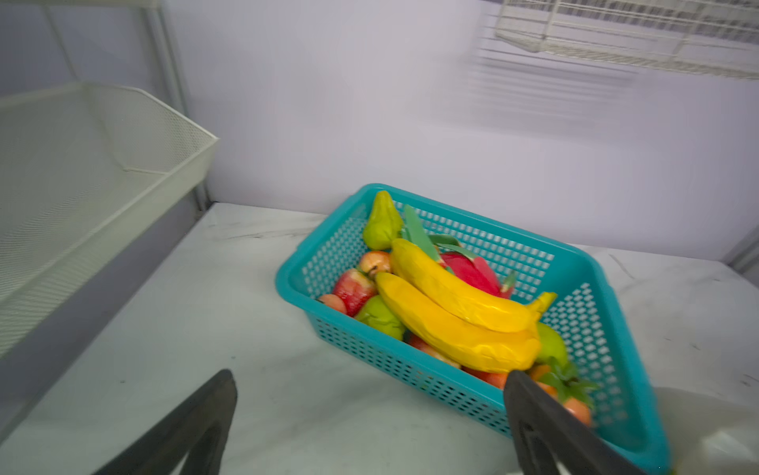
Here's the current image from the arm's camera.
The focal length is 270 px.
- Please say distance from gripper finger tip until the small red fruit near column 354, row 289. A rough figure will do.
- 25 cm
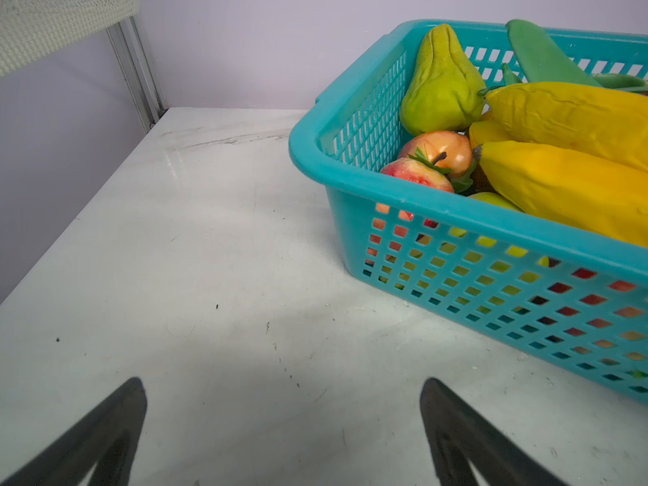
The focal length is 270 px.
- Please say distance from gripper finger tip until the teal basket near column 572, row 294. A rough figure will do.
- 13 cm
